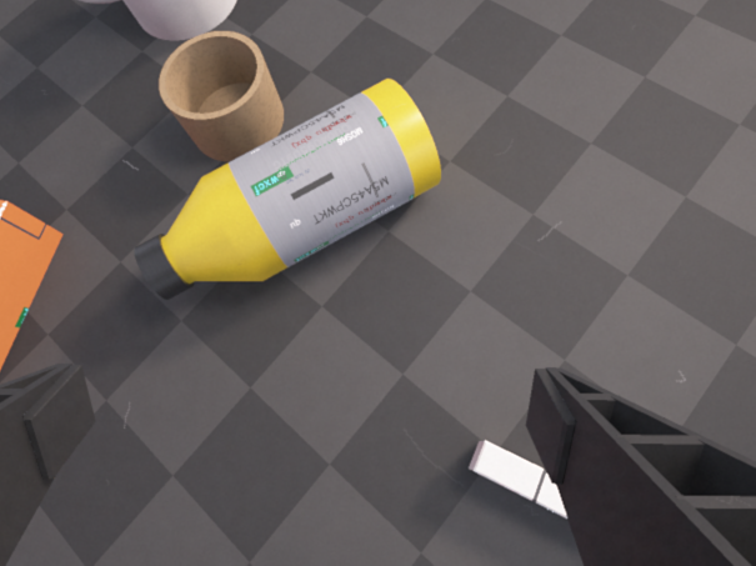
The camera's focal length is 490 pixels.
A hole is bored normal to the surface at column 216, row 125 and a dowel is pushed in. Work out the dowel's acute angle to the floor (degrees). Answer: 0 degrees
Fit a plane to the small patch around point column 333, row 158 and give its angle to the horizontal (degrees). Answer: 17 degrees
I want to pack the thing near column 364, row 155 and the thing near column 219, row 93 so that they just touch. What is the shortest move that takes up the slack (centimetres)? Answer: 2.6 centimetres
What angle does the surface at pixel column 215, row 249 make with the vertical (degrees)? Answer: 42 degrees
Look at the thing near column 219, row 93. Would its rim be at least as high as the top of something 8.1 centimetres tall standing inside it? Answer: No
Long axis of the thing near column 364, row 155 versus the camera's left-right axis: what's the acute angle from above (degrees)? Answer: 29 degrees
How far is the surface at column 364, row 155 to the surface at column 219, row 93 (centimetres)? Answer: 13.8 centimetres
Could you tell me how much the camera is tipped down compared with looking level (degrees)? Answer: 72 degrees
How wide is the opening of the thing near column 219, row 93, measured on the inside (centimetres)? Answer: 5.1 centimetres
